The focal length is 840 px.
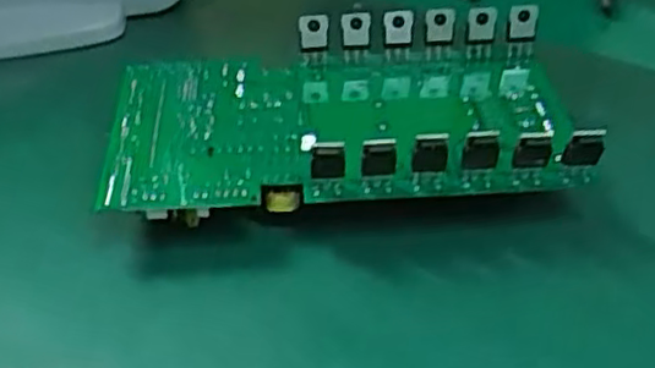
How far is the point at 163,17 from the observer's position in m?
0.634

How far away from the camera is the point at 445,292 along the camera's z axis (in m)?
0.369

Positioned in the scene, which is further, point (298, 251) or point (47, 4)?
point (47, 4)

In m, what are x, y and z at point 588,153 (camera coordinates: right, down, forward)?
(0.118, -0.014, 0.384)

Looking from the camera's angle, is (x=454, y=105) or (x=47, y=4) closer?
(x=454, y=105)

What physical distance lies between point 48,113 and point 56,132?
0.026m

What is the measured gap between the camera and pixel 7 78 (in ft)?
1.822

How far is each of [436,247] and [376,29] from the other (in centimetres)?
14.0

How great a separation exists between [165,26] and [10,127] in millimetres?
160

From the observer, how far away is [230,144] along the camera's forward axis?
413mm

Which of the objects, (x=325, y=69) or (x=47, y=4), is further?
(x=47, y=4)

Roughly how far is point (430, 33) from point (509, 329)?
18.5 cm

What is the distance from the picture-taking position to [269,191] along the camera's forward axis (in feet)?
1.297

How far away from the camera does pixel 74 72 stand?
558mm

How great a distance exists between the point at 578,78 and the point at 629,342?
9.77 inches

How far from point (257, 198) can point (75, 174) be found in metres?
0.130

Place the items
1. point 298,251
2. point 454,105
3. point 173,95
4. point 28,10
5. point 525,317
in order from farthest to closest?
point 28,10, point 454,105, point 173,95, point 298,251, point 525,317

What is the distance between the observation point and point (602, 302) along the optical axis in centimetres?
36.0

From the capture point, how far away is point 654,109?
0.493 meters

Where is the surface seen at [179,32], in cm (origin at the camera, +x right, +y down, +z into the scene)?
(-11.0, -11.3, 62.7)

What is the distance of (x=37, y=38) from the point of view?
1.949ft

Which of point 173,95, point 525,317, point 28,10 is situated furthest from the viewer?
point 28,10

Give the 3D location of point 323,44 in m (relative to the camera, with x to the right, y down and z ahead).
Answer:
(-0.002, -0.078, 0.473)
